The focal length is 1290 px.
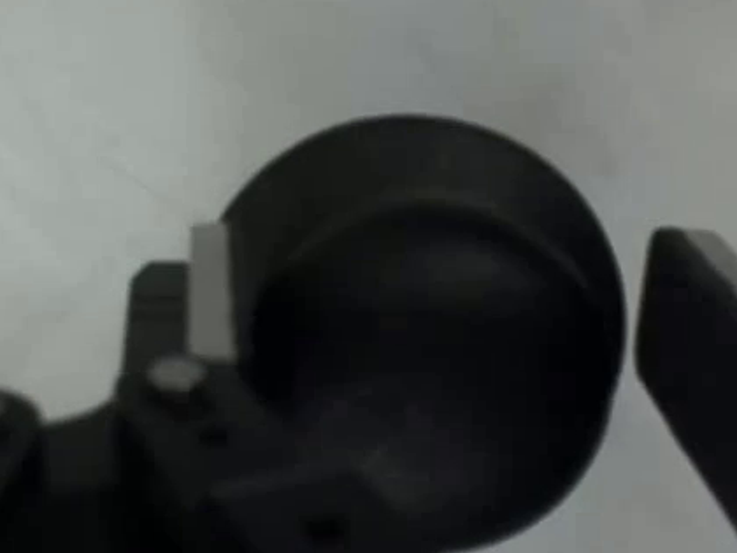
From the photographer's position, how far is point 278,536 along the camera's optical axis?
99mm

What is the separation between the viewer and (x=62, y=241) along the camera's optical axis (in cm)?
20.8

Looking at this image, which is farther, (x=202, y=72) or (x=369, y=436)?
(x=202, y=72)

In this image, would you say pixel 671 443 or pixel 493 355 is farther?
pixel 671 443

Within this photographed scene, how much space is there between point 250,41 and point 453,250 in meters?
0.06

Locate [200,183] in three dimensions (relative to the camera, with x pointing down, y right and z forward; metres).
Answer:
(-0.015, -0.027, 0.207)

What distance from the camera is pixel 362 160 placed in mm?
166

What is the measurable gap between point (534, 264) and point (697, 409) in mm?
25

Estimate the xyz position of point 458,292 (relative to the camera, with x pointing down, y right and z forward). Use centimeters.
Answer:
(0.2, 1.1, 15.9)

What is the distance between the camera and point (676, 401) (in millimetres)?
164

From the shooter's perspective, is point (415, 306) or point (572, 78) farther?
point (572, 78)

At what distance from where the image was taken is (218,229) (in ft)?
0.53

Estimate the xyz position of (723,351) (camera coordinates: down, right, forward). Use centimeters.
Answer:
(0.8, 3.9, 15.0)

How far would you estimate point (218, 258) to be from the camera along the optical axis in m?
0.15

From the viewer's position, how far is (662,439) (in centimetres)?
22.4

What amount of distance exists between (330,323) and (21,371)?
77 millimetres

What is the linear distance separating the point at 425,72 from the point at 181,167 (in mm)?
42

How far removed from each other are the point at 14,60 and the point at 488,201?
0.09 metres

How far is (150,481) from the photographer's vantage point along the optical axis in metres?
0.12

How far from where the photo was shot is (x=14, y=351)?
0.696 feet

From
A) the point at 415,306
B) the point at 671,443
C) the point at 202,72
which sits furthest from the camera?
the point at 671,443

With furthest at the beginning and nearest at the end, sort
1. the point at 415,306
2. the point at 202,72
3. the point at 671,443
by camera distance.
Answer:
the point at 671,443, the point at 202,72, the point at 415,306

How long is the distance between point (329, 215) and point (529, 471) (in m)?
0.04
